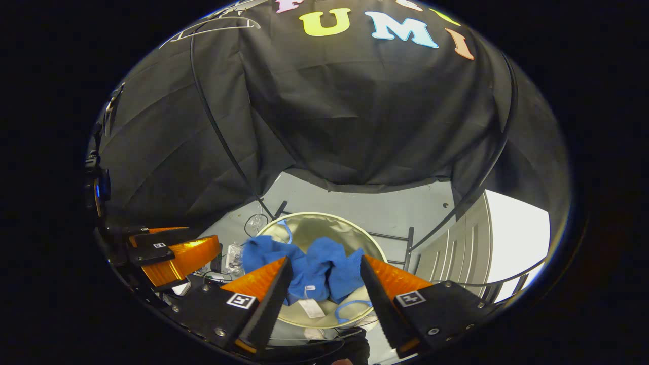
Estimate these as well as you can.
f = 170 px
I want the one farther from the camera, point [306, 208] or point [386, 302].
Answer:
Point [306, 208] is the farther one.
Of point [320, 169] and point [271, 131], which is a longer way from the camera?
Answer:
Probably point [320, 169].
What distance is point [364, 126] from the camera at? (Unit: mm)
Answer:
Approximately 805mm.
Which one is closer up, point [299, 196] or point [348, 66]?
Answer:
It looks like point [348, 66] is nearer.
